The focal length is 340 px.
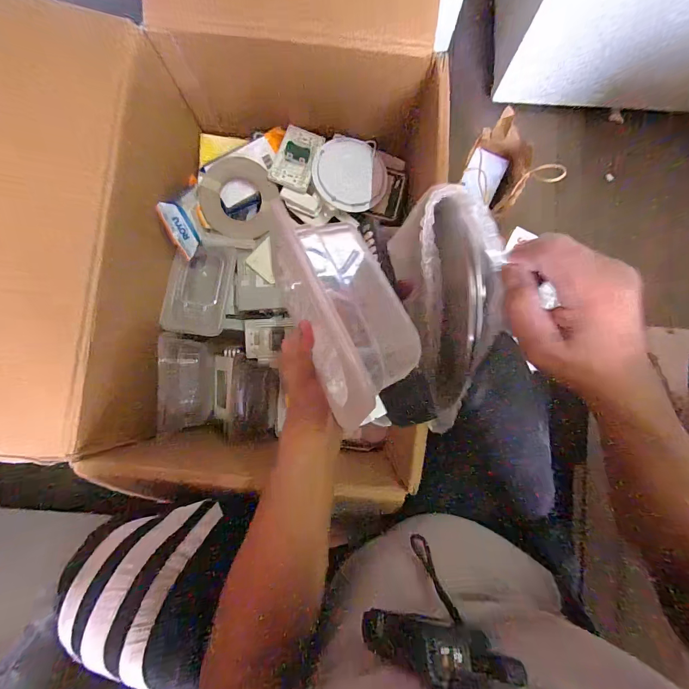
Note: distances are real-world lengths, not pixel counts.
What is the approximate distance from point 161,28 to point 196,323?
41.7 centimetres

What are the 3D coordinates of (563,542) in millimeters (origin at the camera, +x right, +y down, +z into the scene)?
(198, 179, 312)

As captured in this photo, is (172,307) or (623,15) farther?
(623,15)

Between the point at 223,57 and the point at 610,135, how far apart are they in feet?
2.963

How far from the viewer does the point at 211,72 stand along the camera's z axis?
550mm

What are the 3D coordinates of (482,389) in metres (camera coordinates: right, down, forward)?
(0.155, 0.051, 0.387)

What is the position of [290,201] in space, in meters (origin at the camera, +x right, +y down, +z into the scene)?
(-0.096, -0.256, 0.615)

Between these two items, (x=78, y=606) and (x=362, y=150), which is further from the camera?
(x=362, y=150)

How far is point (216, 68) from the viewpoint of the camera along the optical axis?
55.0 cm

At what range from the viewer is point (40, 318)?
530mm

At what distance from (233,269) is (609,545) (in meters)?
0.618

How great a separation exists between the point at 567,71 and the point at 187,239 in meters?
1.047

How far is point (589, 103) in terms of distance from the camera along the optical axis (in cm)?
87.0

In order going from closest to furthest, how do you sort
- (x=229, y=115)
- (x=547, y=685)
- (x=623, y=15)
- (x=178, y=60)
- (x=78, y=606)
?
(x=547, y=685) → (x=78, y=606) → (x=178, y=60) → (x=229, y=115) → (x=623, y=15)

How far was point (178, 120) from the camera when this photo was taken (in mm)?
573

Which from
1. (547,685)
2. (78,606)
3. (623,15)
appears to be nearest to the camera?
(547,685)

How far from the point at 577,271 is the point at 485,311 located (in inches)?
2.79

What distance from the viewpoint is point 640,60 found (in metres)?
0.771

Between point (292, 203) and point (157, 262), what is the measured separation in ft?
0.825

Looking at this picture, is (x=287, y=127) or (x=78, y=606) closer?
(x=78, y=606)

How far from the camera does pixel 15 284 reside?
0.499 meters

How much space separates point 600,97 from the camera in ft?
2.774

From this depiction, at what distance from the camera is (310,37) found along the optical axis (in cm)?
55.1
